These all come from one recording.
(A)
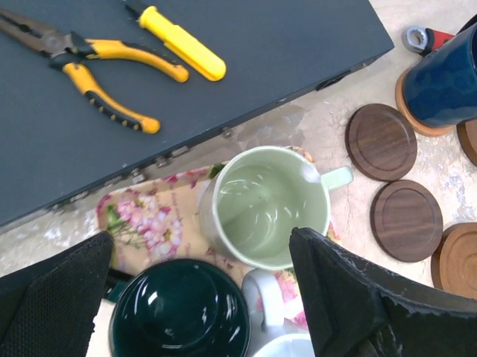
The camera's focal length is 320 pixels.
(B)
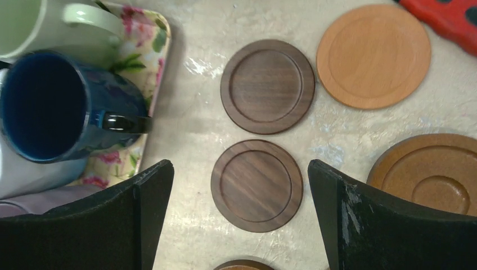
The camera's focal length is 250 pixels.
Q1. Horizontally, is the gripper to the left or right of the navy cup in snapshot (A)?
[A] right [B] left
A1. [B] left

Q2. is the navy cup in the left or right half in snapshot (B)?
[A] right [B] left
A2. [B] left

